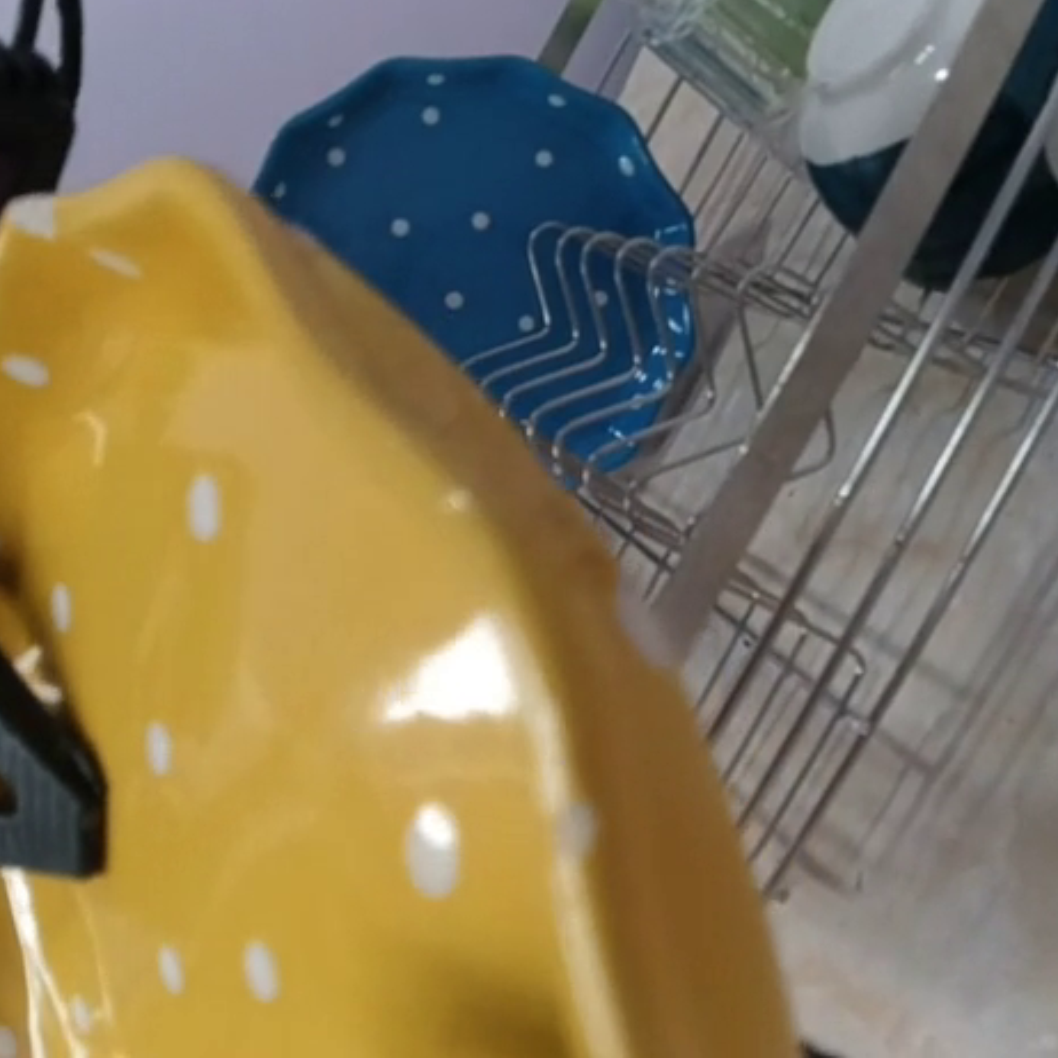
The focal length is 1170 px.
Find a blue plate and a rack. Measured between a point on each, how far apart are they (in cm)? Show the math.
Blue plate: at (424, 175), depth ≈ 47.8 cm
Rack: at (901, 472), depth ≈ 36.2 cm
Offset across the image ≈ 20.4 cm
Depth offset = 47.8 - 36.2 = 11.6 cm
Straight-line distance = sqrt(offset across the image^2 + depth offset^2) = sqrt(20.4^2 + 11.6^2) = 23.5 cm
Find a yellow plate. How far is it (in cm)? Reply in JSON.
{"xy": [429, 853], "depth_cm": 9.6}
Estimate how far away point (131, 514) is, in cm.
14.4
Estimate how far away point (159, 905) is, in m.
0.146
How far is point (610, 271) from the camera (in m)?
0.489
